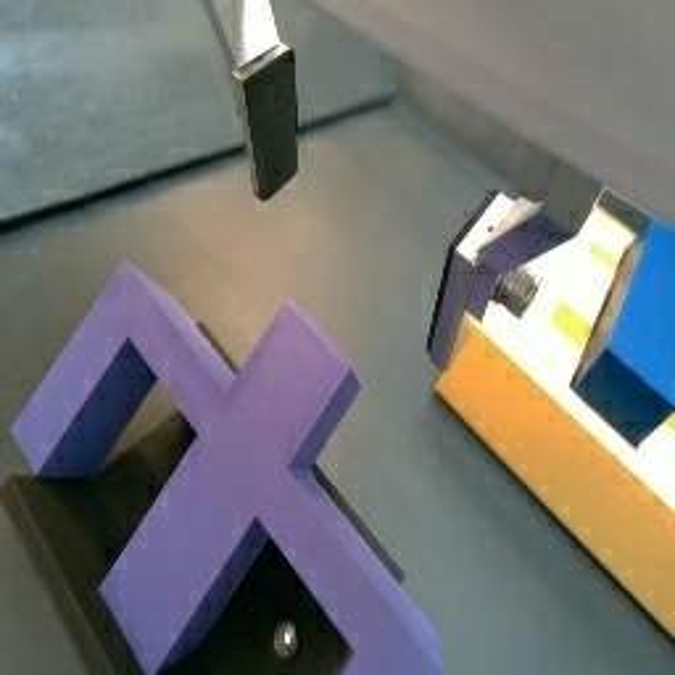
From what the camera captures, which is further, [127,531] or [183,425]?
[183,425]

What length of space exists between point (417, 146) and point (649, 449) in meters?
0.345

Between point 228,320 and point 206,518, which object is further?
point 228,320

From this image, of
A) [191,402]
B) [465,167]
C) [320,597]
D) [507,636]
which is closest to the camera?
[320,597]

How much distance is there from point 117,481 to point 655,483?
0.858 feet

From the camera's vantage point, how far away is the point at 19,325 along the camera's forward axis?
8.65 inches

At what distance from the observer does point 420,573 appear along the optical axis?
207 millimetres

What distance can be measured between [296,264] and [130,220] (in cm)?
11.9

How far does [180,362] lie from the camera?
0.150 m

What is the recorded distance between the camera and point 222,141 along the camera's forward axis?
350 millimetres

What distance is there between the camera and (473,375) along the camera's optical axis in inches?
9.86

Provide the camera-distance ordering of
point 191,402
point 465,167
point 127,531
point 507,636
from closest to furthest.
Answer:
point 191,402
point 127,531
point 507,636
point 465,167

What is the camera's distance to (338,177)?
1.295 feet

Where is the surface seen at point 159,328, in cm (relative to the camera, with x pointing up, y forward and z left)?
(0.2, 15.5, 6.4)

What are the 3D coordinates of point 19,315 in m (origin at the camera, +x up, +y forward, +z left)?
(0.009, 0.223, 0.170)

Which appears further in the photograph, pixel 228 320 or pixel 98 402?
pixel 228 320

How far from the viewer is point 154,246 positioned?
280mm

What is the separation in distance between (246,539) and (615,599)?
0.714 feet

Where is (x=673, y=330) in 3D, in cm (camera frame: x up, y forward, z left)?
(0.3, 23.7, -20.0)

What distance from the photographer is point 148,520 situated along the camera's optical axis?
141mm

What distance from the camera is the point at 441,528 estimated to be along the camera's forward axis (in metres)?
0.224

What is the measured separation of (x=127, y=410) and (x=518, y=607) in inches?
8.07

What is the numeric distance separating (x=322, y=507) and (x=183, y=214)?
0.749 feet
